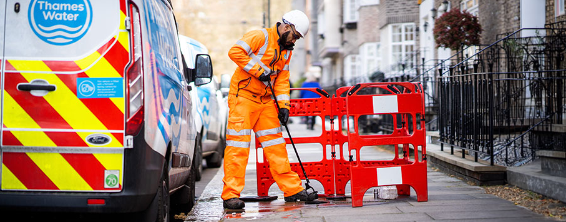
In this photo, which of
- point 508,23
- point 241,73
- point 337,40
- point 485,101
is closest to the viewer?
point 241,73

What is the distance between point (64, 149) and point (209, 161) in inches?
299

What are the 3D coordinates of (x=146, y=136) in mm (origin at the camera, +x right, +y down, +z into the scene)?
(-889, 166, 4489)

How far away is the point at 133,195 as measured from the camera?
4457 mm

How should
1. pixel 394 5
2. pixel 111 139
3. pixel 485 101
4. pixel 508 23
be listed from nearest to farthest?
pixel 111 139, pixel 485 101, pixel 508 23, pixel 394 5

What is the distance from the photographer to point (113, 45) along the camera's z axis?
177 inches

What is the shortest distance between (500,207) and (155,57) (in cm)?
347

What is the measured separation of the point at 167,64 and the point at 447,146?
651 cm

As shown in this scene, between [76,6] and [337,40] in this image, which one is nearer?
[76,6]

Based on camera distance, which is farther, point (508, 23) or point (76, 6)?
point (508, 23)

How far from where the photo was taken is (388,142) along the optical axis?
21.8 feet

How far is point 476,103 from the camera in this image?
8.16m

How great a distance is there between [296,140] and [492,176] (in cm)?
227

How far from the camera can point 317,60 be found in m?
50.4

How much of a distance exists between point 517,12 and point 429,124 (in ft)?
9.47

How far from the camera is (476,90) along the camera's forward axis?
820 centimetres

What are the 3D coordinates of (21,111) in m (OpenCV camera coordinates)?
(-1.69, 0.00, 4.47)

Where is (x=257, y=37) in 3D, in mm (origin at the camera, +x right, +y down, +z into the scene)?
(-246, -707, 6629)

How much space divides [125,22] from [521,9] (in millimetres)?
9503

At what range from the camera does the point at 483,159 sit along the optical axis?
352 inches

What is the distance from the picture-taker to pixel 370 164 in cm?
761

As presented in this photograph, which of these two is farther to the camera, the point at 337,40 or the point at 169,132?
the point at 337,40

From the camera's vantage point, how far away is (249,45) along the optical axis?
6.59 metres
